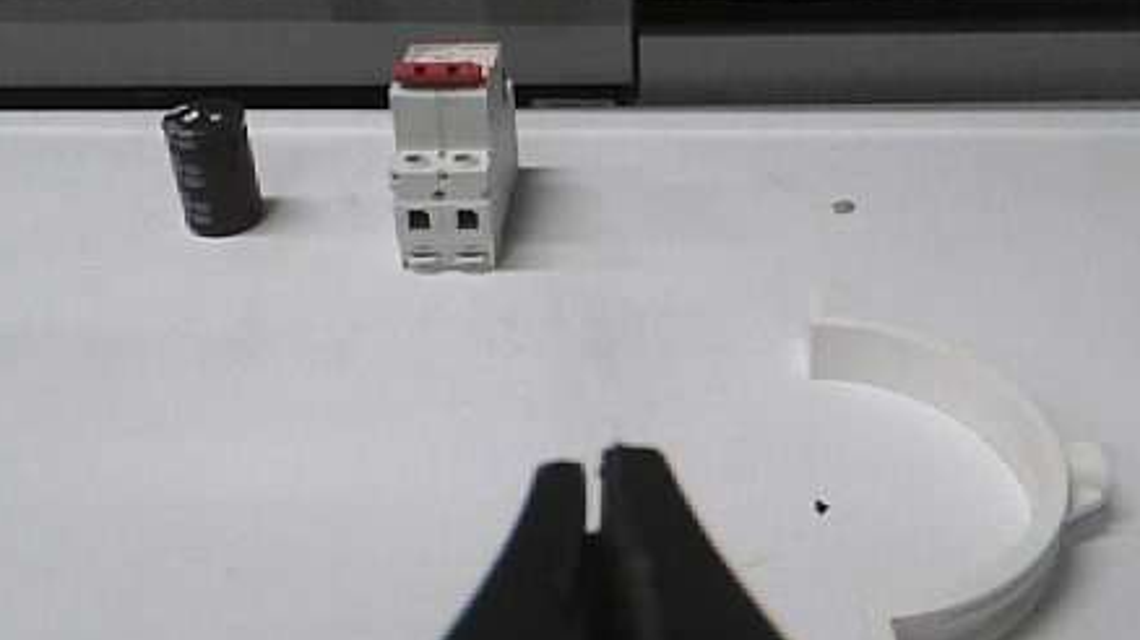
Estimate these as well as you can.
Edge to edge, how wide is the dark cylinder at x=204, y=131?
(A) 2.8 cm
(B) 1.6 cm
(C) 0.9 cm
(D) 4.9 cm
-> A
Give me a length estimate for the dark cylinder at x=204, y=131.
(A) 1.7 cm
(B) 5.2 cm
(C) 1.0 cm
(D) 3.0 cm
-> B
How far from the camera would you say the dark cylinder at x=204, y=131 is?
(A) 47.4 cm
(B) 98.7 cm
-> A
